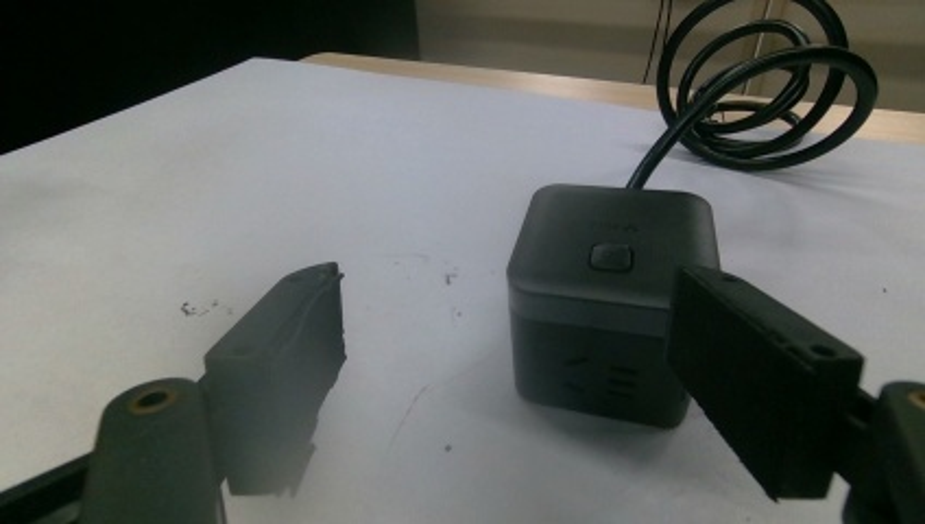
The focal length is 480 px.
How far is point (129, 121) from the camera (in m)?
0.46
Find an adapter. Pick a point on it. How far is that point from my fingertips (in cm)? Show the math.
Where the fingertips would meet: at (499, 289), depth ≈ 11.2 cm
Adapter: at (607, 239), depth ≈ 14.6 cm
Forward = object depth - fingertip depth = 14.6 - 11.2 = 3.4 cm
Right of the fingertips ≈ 3.6 cm
Down from the fingertips ≈ -1.3 cm
Straight-line distance = √(forward² + right² + down²) = √(3.4² + 3.6² + (-1.3)²) = 5.1 cm
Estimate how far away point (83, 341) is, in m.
0.23
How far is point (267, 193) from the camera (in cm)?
31.6
